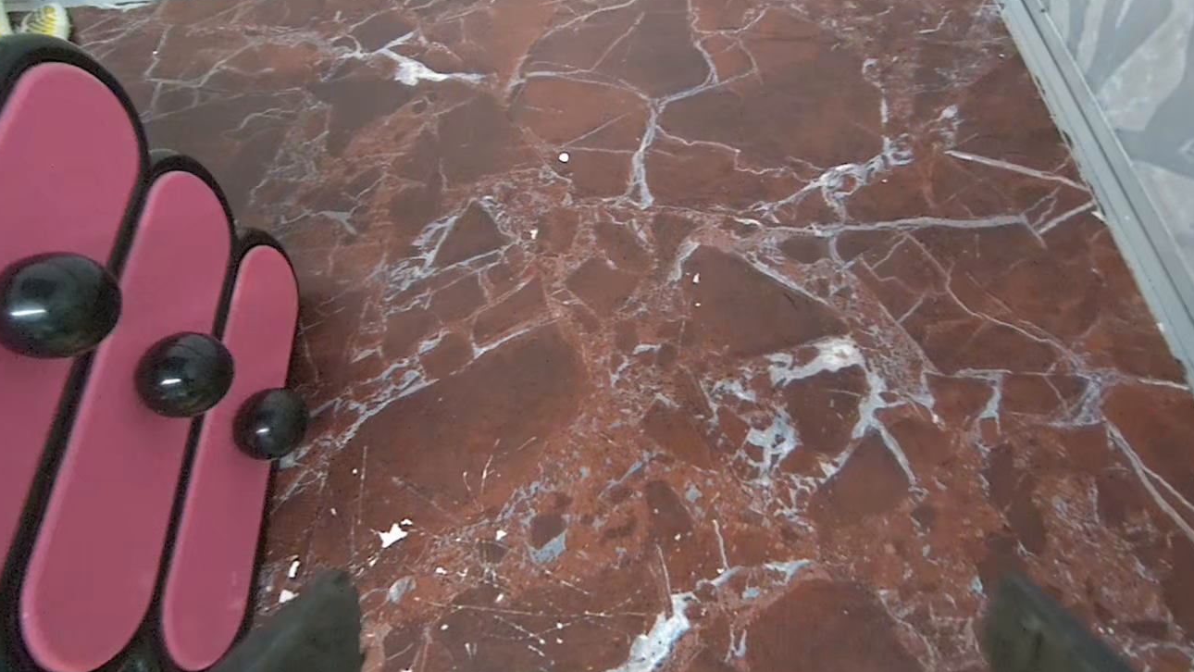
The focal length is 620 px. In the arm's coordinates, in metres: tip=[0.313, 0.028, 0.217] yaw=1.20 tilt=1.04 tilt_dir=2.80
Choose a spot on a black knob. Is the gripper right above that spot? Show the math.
Black knob: at (53, 301)
Spot straight below the gripper: (691, 652)
Gap right in the image ≈ -0.185 m
Gap up in the image ≈ 0.076 m
Image right, in the arm's axes = (cos(yaw), sin(yaw)) = (cos(1.20), sin(1.20)) = (0.362, 0.932)
Image up, in the arm's axes = (-sin(yaw), cos(yaw)) = (-0.932, 0.362)
Move = gap right * image right + gap up * image up = -0.185 * (0.362, 0.932) + 0.076 * (-0.932, 0.362) = (-0.138, -0.145) m
Target = tip + move = (0.313, 0.028) + (-0.138, -0.145) = (0.175, -0.117) m
Distance to move = sqrt((-0.138)^2 + (-0.145)^2) = 0.200 m
Lined up (within 0.02 m)? 0.200 >= 0.02, so no
